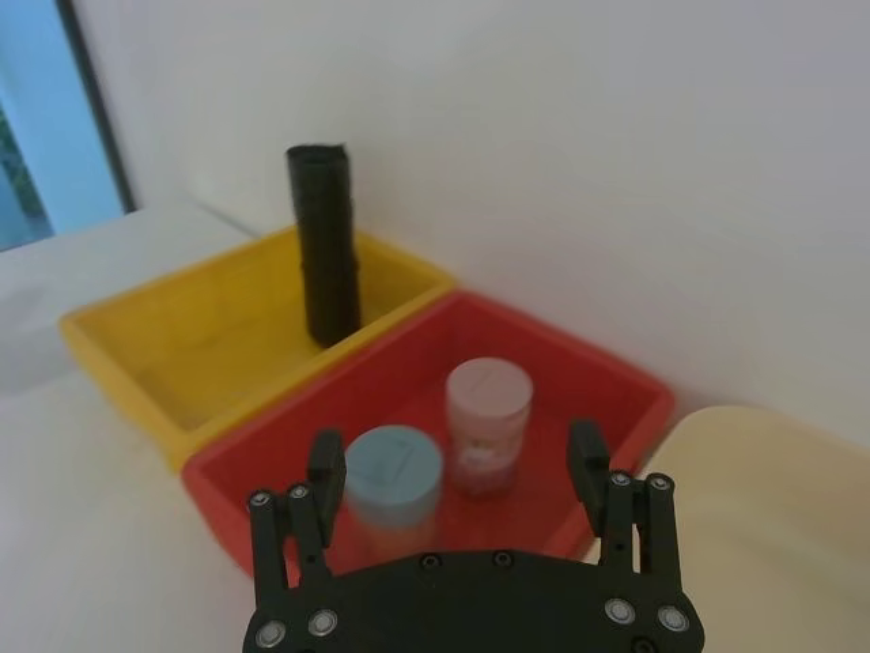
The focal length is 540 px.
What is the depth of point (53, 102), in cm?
102.0
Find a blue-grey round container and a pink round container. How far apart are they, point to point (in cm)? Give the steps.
Blue-grey round container: at (394, 461), depth ~ 26.4 cm
Pink round container: at (487, 388), depth ~ 31.0 cm
Gap across the image ~ 5.9 cm
Depth gap = 31.0 - 26.4 = 4.6 cm
Straight-line distance = sqrt(gap across the image**2 + depth gap**2) = sqrt(5.9**2 + 4.6**2) = 7.5 cm
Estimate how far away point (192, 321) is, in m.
0.44
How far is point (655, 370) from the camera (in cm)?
34.7
